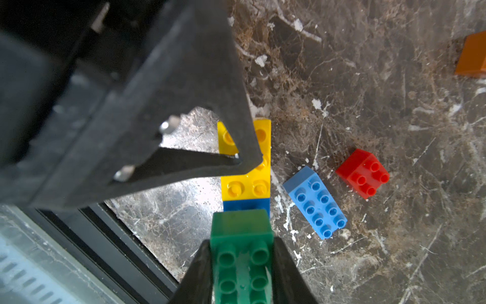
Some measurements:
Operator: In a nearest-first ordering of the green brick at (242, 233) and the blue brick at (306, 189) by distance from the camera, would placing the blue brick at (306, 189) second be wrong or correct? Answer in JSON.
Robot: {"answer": "correct"}
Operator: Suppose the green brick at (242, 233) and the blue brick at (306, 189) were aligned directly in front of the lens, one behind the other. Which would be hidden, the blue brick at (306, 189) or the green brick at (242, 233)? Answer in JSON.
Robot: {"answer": "the blue brick"}
